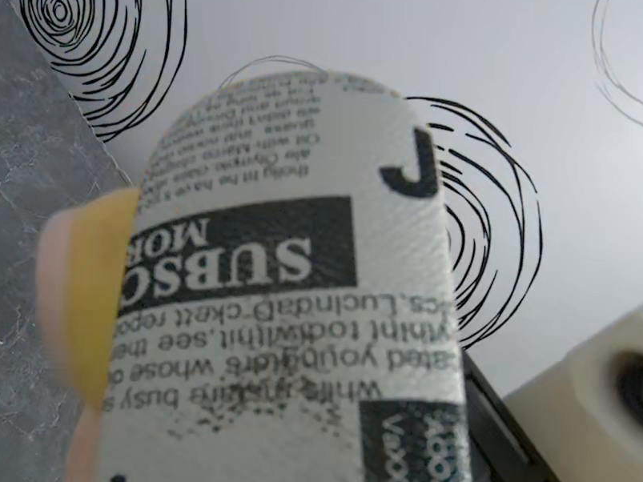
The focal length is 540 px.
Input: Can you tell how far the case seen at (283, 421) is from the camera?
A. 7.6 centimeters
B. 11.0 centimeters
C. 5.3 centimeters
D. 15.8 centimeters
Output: A. 7.6 centimeters
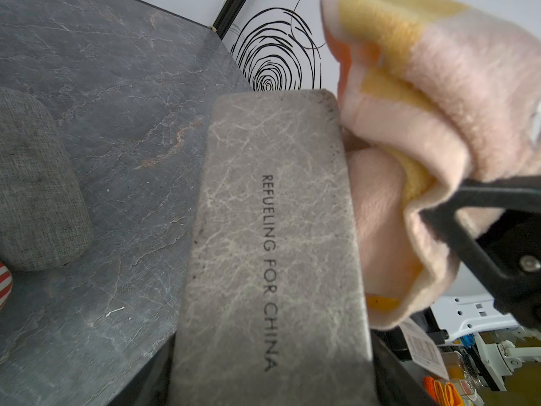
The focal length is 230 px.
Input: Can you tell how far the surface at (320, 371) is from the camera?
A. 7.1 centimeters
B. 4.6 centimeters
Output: A. 7.1 centimeters
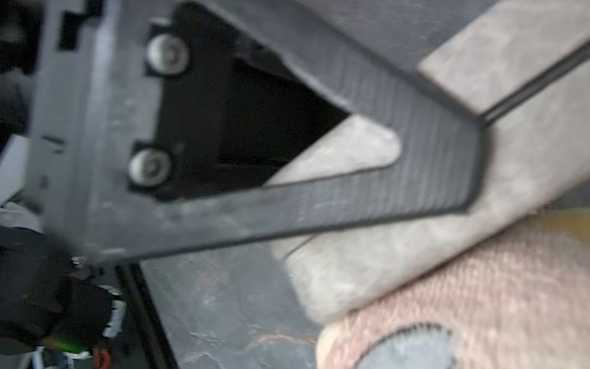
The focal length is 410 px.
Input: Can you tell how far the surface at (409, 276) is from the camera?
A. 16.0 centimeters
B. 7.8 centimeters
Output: B. 7.8 centimeters
